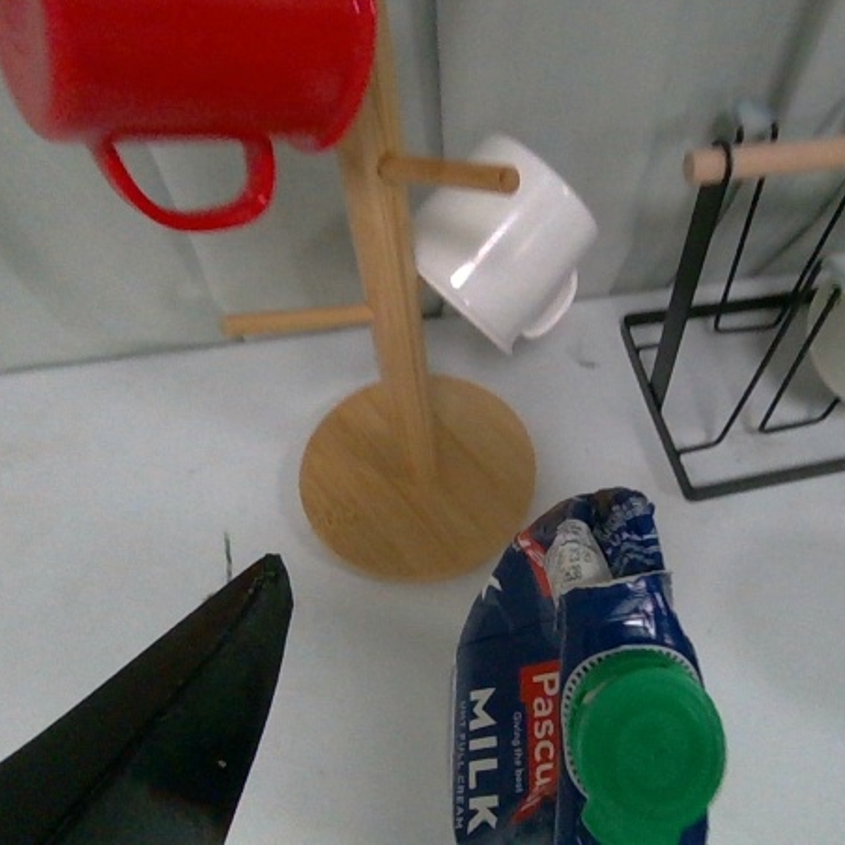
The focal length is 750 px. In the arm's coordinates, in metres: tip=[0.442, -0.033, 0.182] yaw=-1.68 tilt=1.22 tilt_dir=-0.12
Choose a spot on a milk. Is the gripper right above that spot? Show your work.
Milk: at (569, 698)
Spot straight below the gripper: (528, 785)
Gap right in the picture ≈ 0.005 m
Gap up in the picture ≈ 0.003 m
Picture right, in the arm's axes = (cos(yaw), sin(yaw)) = (cos(-1.68), sin(-1.68)) = (-0.109, -0.994)
Picture up, in the arm's axes = (-sin(yaw), cos(yaw)) = (0.994, -0.109)
Move = gap right × picture right + gap up × picture up = 0.005 × (-0.109, -0.994) + 0.003 × (0.994, -0.109) = (0.002, -0.005) m
New position = tip + move = (0.442, -0.033) + (0.002, -0.005) = (0.444, -0.038) m
Length of the move = √(0.002² + (-0.005)²) = 0.005 m
Lined up (within 0.02 m)? 0.005 < 0.02, so yes
